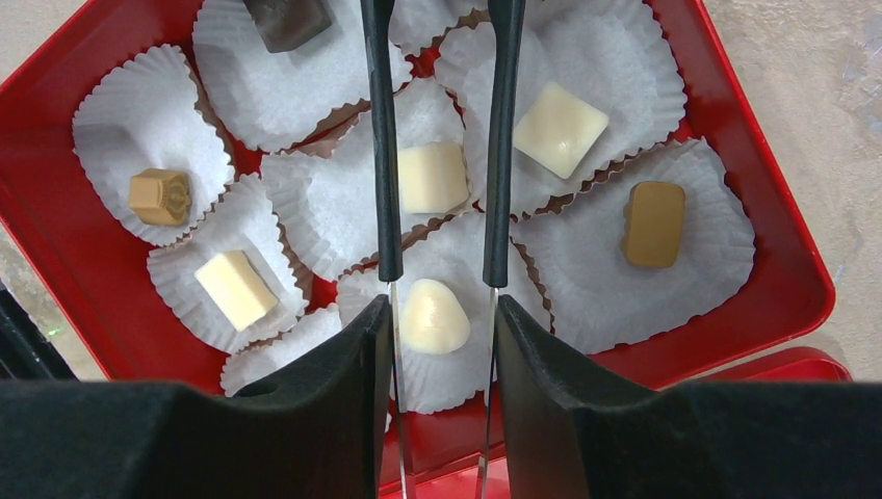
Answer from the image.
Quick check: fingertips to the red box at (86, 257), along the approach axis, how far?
0.041 m along the approach axis.
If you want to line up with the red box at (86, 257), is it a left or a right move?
Left for the red box at (86, 257).
